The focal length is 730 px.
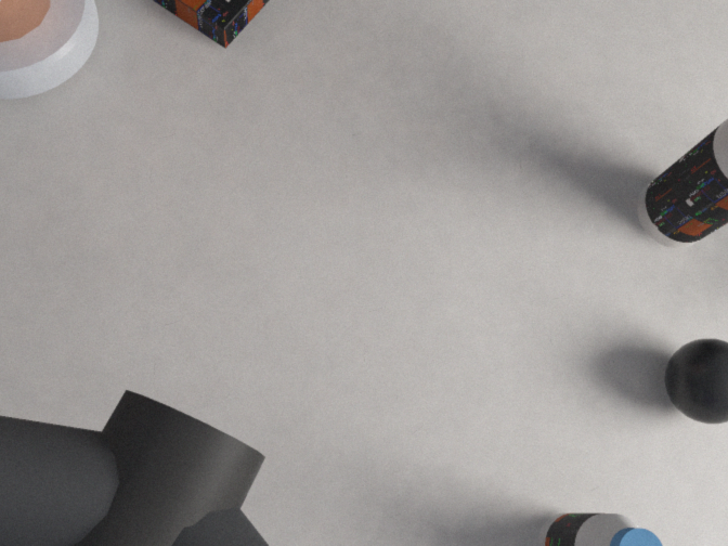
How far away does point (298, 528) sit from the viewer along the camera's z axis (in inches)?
20.44

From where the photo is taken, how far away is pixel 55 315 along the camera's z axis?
21.31 inches

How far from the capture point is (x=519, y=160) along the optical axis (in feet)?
2.08

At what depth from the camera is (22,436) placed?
25.5cm

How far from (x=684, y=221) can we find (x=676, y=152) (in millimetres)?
106

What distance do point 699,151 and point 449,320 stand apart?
0.23 metres

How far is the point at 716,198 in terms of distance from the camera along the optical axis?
21.34 inches

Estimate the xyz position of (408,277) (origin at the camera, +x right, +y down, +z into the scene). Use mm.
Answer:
(36, 4, 587)

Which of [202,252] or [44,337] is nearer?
[44,337]

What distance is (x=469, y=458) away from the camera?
55.0 centimetres

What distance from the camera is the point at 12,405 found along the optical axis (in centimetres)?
51.9

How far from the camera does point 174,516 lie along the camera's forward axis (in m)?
0.26

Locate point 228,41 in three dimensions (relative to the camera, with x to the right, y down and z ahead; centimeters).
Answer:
(-11.4, -19.4, 62.2)

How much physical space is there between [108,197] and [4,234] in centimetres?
7.7

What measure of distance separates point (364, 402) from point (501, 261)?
6.45 inches
